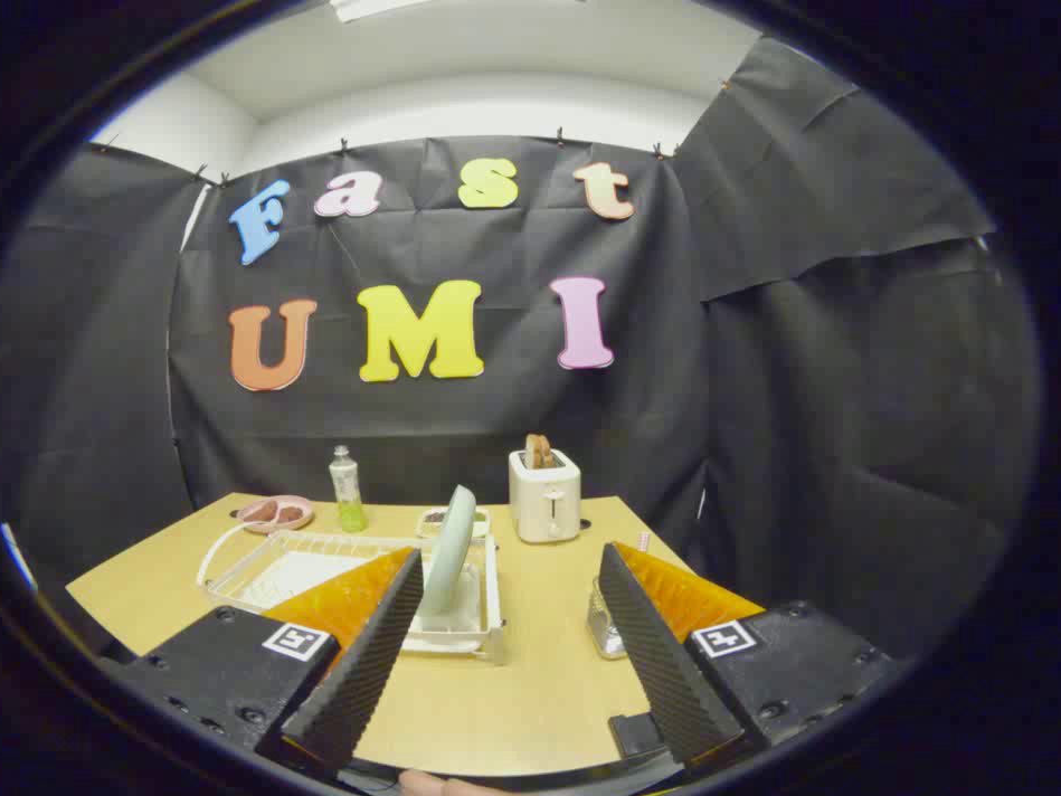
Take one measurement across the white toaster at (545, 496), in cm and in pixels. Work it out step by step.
True size: about 13.4 cm
Edges: (510, 496), (579, 496)
Size in pixels = 579 - 510 = 69 px
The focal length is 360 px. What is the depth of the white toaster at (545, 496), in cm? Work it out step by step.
Distance from the camera = focal length * true size / size in pixels = 360 * 13.4 / 69 = 69.9 cm
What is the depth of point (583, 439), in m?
1.043
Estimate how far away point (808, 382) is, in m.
0.584
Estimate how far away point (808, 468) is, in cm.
57.5
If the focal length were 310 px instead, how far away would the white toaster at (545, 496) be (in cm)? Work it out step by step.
Distance from the camera = focal length * true size / size in pixels = 310 * 13.4 / 69 = 60.2 cm
